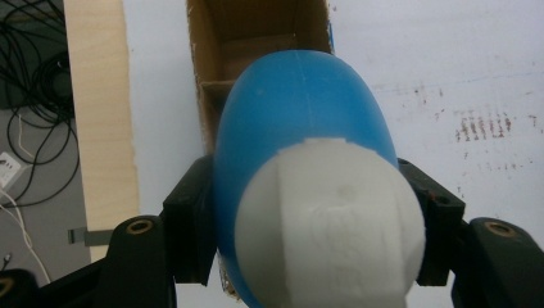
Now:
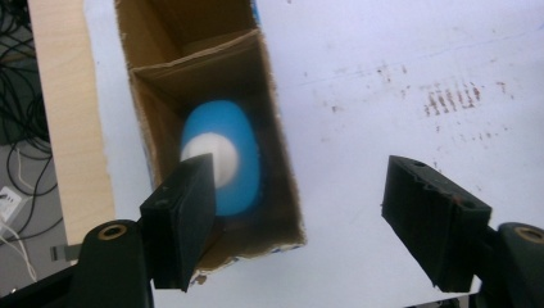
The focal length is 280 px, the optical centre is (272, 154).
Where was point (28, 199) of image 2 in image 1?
[28, 167]
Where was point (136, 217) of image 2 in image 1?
[159, 209]
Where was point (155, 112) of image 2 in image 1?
[213, 124]
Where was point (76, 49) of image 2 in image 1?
[109, 32]
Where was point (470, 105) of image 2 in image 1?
[500, 135]
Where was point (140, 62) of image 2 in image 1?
[203, 72]
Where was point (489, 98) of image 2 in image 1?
[519, 130]
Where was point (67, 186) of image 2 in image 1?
[90, 172]
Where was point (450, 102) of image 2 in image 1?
[482, 129]
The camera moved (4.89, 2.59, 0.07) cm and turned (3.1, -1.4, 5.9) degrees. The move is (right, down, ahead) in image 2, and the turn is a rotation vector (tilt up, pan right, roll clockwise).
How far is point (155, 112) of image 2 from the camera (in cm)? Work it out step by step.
Same point in image 1: (213, 124)
Lens distortion: small
Corrected for the turn = (213, 124) rotated by (-3.1, 1.4, -5.9) degrees = (218, 145)
Parallax in x = 218 - 155 = 63 px
Pixels from centre = 218 - 272 = -54 px
Depth = (focal length * move right - pixels from centre * move ahead) / parallax = (280 * 4.89 - (-54) * 0.07) / 63 = (1369.2 - (-3.78)) / 63 = 1372.98 / 63 = 21.8 cm
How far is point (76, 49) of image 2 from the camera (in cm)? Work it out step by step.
Same point in image 1: (109, 32)
Lens distortion: small
Corrected for the turn = (109, 32) rotated by (-3.1, 1.4, -5.9) degrees = (111, 67)
Parallax in x = 111 - 76 = 35 px
Pixels from centre = 111 - 272 = -161 px
Depth = (focal length * move right - pixels from centre * move ahead) / parallax = (280 * 4.89 - (-161) * 0.07) / 35 = (1369.2 - (-11.27)) / 35 = 1380.47 / 35 = 39.4 cm
